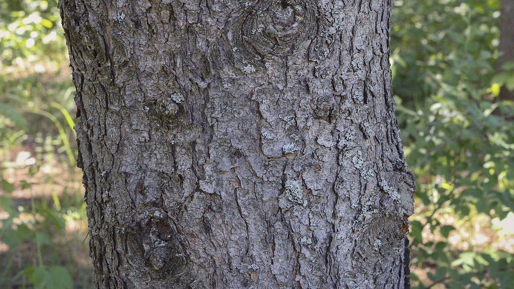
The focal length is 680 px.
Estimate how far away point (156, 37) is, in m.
0.861
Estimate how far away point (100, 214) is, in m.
0.923
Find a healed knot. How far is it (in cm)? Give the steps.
Position in the image: (275, 25)
Endpoints: (234, 43), (316, 8)
Size in the image = √((316 − 234)² + (43 − 8)²) = 89 px
Real size ≈ 11.2 cm
Depth = focal length × real size / size in the image = 680 × 11.2 / 89 = 85.6 cm
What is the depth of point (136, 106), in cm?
87.7
